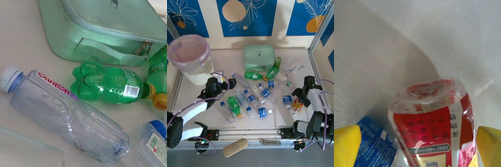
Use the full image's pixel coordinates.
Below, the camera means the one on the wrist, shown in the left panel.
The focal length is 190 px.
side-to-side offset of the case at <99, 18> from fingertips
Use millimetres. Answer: 43 mm right
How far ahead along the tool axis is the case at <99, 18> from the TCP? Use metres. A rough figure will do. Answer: 0.24 m
